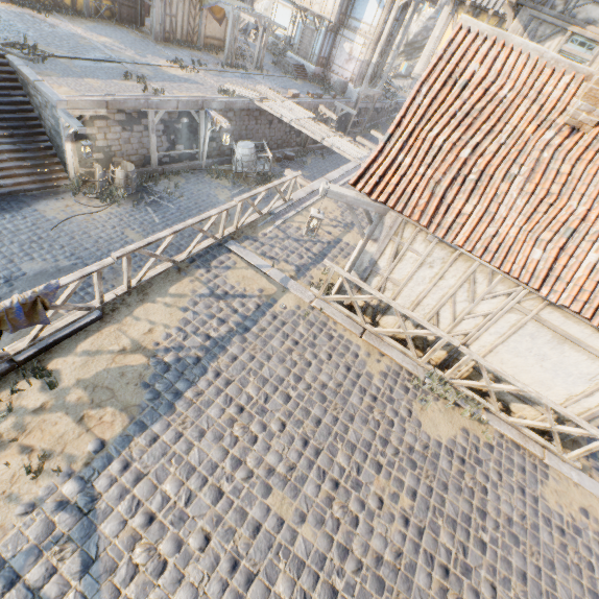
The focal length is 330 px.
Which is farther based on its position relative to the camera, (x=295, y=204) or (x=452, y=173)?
(x=295, y=204)

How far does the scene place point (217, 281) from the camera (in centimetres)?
790

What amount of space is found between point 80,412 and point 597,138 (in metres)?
10.3

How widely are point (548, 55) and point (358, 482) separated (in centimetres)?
891

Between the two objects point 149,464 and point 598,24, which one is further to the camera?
point 598,24

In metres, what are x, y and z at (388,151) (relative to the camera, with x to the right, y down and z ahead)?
(1.82, -3.04, 6.80)

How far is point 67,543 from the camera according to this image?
4.09 metres

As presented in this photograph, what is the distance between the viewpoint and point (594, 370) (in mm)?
6544

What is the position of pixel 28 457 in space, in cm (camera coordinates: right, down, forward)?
(-369, 214, 451)

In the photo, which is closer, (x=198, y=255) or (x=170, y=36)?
(x=198, y=255)

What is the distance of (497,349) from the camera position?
7257 mm

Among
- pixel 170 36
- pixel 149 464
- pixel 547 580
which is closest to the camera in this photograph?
pixel 149 464

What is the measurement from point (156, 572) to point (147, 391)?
2.45 meters

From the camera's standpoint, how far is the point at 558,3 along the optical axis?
990 centimetres

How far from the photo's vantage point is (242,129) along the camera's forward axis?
1882 cm

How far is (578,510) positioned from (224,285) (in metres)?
8.59

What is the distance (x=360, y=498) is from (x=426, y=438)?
2001 millimetres

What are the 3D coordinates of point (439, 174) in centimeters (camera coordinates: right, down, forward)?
(276, -247, 659)

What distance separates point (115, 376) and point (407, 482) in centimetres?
541

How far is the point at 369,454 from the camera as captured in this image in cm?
618

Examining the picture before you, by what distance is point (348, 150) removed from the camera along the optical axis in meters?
16.5

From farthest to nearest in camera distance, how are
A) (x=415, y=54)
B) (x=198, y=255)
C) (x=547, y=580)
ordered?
(x=415, y=54) > (x=198, y=255) > (x=547, y=580)

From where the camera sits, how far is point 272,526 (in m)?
4.93
